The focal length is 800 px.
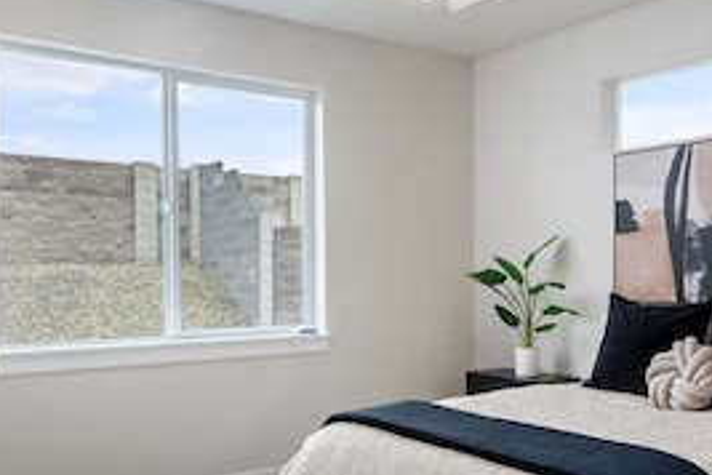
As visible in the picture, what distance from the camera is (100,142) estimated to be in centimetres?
406

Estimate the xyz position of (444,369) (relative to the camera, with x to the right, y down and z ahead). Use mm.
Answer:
(576, 868, 5152)

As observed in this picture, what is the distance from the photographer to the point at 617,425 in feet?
9.50

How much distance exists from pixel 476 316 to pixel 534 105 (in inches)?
55.3

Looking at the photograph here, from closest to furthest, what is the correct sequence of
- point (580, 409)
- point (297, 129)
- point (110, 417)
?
1. point (580, 409)
2. point (110, 417)
3. point (297, 129)

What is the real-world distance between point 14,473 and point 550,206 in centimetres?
320

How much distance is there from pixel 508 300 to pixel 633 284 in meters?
0.92

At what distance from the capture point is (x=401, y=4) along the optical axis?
4.26 m

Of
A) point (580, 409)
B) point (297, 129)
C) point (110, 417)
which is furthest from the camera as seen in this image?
point (297, 129)

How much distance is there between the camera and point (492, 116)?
521 centimetres

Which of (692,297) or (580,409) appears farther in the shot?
(692,297)

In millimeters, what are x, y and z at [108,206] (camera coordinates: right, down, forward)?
(-1233, -141, 4056)

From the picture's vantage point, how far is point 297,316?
15.3 feet

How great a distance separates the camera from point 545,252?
4.79 m

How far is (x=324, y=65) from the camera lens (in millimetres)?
4704

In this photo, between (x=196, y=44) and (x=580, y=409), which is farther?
(x=196, y=44)

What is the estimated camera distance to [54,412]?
12.2 ft

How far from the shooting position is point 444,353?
203 inches

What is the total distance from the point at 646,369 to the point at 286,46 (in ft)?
8.46

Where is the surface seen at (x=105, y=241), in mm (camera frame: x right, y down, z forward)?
(-1244, 31, 4035)

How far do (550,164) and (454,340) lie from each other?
1.29 meters

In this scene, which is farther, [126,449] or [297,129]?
[297,129]

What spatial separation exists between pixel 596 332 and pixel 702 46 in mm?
1579
